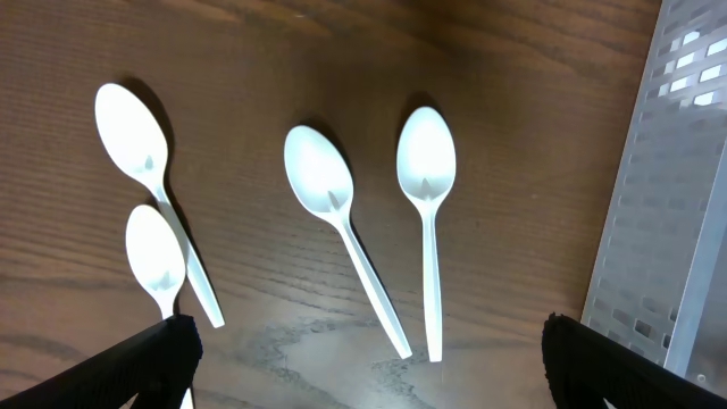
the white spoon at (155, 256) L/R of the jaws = left
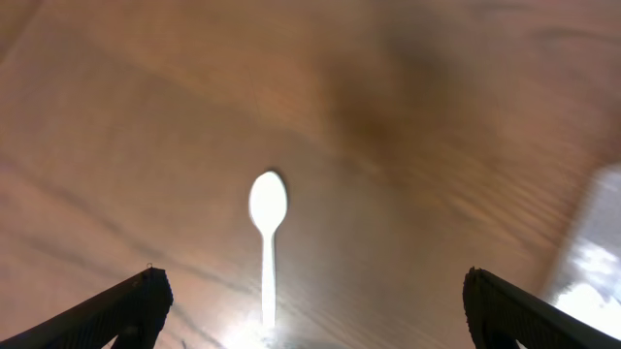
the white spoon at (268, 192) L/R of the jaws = left
